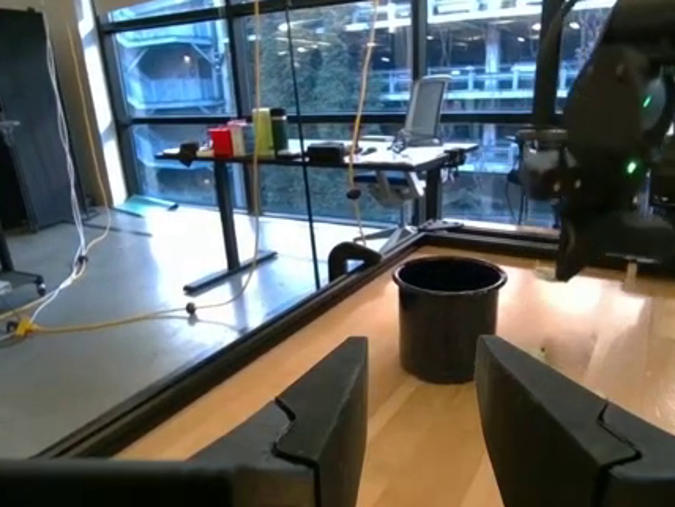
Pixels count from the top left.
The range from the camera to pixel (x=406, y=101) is 128.9in.
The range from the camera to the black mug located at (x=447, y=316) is 16.7in.
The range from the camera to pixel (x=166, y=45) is 156.8in.
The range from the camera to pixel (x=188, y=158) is 105.2in.
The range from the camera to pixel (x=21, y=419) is 68.9in.
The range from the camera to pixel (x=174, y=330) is 92.4in.
